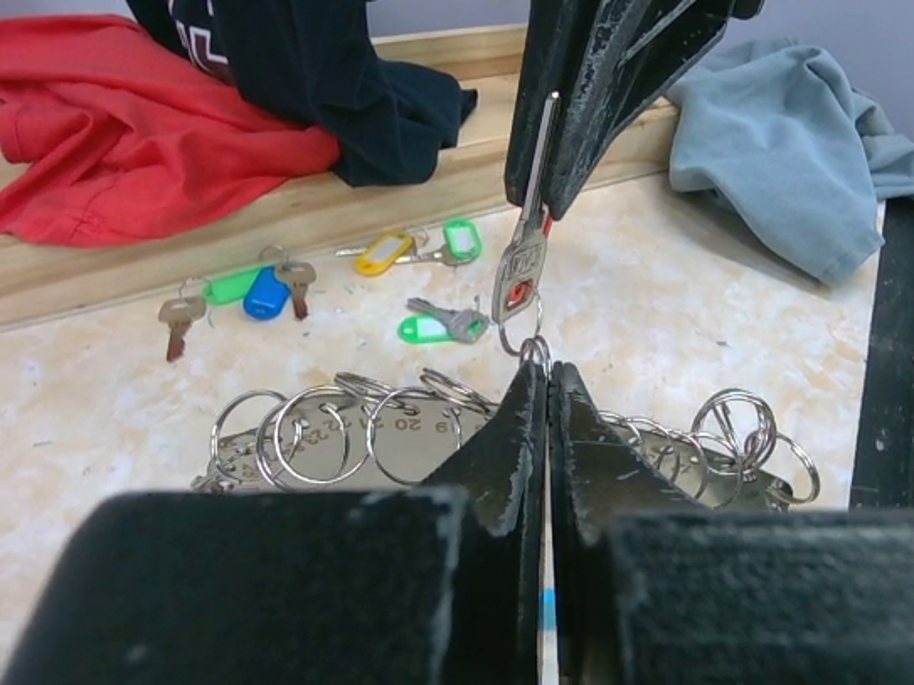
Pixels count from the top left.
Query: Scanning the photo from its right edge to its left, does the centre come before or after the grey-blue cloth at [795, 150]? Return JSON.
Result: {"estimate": "after"}
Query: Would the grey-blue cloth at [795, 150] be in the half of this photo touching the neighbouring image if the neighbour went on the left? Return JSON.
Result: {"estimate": "no"}
